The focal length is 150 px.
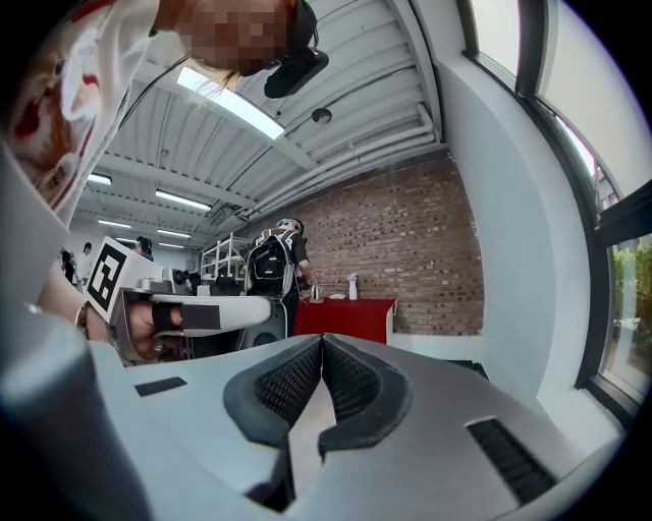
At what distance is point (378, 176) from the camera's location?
2.01m

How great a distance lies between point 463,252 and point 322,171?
207.2 centimetres

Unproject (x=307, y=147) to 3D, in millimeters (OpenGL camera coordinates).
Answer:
(-228, 1639, -2084)

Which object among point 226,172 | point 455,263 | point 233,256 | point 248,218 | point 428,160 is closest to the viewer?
point 455,263

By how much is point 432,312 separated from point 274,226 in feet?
10.44

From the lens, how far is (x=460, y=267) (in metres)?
1.29

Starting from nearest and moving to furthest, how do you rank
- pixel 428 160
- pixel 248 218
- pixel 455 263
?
pixel 455 263, pixel 428 160, pixel 248 218

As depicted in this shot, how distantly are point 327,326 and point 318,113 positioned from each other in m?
2.11

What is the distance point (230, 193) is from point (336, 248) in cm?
266.1

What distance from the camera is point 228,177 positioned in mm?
2546

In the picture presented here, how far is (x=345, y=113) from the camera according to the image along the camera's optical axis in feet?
4.98

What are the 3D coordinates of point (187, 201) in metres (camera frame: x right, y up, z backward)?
(-2.656, 1.014, -2.378)

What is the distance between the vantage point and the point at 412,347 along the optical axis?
1.43 metres

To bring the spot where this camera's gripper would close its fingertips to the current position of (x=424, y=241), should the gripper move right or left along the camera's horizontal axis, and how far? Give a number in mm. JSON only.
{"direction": "right", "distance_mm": 1176}

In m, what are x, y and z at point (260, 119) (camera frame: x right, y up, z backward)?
(-0.635, 1.378, -1.214)

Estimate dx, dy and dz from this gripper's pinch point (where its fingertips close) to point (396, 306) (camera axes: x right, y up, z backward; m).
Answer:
(0.887, -0.581, -1.535)

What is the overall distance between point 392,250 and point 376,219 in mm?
480

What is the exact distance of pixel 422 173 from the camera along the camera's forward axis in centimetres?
163.8

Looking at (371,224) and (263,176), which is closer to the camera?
(371,224)

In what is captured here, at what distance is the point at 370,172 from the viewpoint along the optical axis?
2096mm

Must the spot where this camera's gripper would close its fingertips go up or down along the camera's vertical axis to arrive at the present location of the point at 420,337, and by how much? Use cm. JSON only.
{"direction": "down", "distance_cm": 88.7}

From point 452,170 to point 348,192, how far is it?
1.47 metres

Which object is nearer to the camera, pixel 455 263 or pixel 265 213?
pixel 455 263

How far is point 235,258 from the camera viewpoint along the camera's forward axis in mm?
3108

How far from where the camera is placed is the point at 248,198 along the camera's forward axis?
331.7 cm

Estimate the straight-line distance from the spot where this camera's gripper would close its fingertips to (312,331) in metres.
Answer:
1.61
